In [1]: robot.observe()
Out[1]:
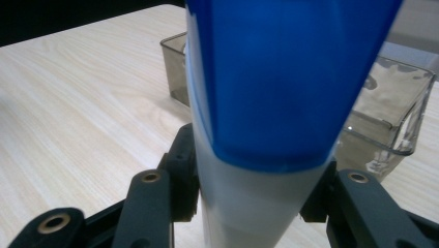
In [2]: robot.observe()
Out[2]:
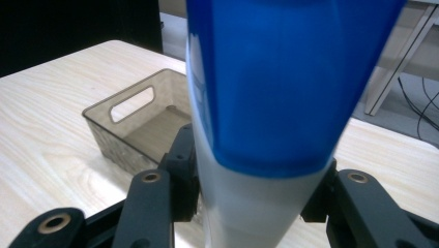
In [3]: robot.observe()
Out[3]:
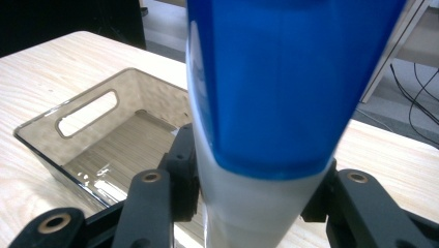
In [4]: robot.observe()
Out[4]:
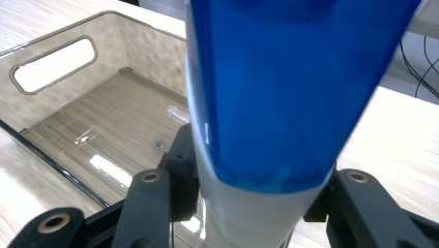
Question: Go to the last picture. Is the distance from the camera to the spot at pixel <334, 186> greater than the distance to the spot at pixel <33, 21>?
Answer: No

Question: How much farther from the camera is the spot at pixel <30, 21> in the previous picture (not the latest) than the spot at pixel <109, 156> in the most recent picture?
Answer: 75.6 centimeters

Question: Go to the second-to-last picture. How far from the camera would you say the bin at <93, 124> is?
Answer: 29.8 centimeters

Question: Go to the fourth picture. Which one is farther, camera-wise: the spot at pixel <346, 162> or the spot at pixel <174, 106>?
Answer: The spot at pixel <174, 106>

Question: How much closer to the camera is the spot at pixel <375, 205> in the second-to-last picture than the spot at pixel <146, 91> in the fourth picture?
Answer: 22.3 centimeters

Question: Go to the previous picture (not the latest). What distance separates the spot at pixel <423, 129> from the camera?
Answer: 144.3 centimeters

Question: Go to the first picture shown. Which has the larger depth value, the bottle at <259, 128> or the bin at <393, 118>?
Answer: The bin

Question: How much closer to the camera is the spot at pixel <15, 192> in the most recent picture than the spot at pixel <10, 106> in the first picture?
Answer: 10.5 centimeters

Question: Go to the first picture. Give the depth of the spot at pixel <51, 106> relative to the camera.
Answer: 29.8 centimeters

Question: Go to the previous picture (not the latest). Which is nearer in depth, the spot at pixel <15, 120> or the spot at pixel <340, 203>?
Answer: The spot at pixel <340, 203>

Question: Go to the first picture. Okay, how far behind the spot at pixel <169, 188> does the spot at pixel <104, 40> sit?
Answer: 38.7 centimeters

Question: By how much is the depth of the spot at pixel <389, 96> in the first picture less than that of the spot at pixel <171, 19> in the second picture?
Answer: 265.0 centimeters

